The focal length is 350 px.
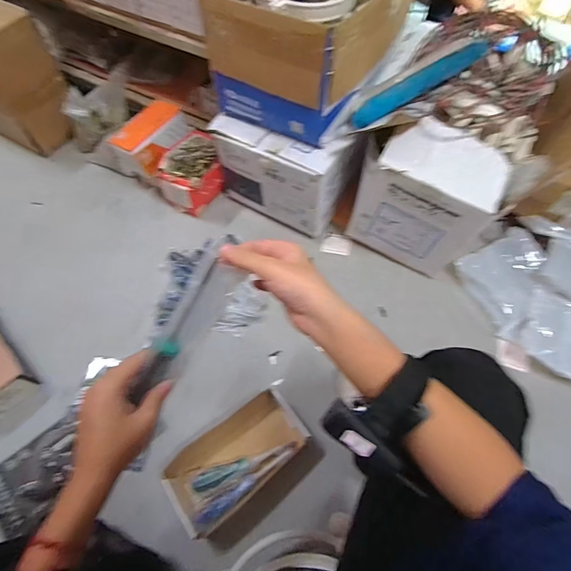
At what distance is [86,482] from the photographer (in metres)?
0.269

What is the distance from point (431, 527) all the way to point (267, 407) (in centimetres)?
45.3

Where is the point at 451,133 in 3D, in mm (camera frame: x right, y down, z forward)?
(322, -295, 671)

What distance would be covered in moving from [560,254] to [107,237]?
125.6 cm

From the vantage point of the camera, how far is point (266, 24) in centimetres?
58.2

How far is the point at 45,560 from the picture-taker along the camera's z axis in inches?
9.54

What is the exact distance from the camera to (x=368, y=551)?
0.335 metres

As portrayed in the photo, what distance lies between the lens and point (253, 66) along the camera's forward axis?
683 millimetres

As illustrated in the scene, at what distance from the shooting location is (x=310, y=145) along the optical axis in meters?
0.767

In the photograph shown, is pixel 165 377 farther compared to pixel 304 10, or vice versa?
pixel 304 10

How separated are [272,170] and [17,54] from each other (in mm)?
762

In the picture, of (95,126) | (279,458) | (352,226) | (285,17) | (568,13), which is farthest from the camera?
(568,13)

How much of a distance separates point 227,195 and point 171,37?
0.384 meters

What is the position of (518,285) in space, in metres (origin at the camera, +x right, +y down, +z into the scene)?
(0.550, 0.001, 0.821)

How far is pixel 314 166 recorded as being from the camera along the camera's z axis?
74.3 centimetres

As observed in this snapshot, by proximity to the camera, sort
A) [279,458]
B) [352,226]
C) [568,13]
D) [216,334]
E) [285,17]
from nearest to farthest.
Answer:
[285,17], [279,458], [216,334], [352,226], [568,13]

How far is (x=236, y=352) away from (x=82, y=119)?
2.798ft

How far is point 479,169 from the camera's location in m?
0.665

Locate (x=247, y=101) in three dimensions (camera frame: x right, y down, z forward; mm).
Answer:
(-83, -402, 758)

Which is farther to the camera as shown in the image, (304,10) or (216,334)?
(216,334)

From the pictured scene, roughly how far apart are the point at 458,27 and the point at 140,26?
28.47 inches

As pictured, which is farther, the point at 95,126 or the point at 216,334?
the point at 95,126

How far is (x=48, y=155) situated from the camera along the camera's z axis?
1.134 metres
